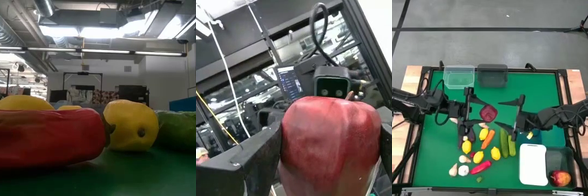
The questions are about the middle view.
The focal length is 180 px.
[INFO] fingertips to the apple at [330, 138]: 2.4 centimeters
